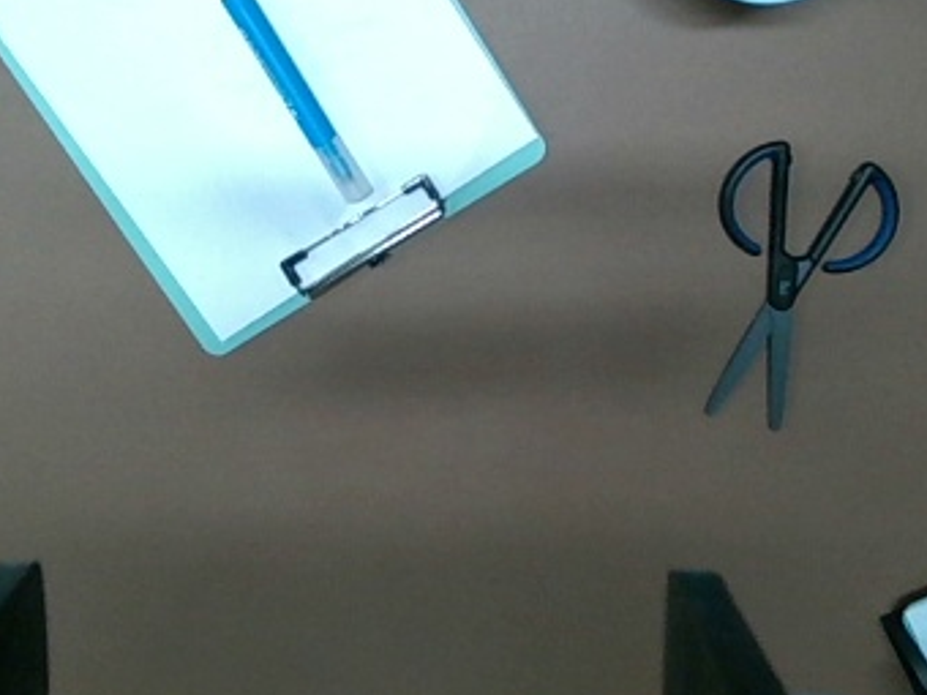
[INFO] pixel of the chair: Not in the image.
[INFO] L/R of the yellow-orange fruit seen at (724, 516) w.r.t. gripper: Yellow-orange fruit not found.
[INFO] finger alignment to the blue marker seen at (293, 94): Left: 0.059 m; up: 0.077 m.
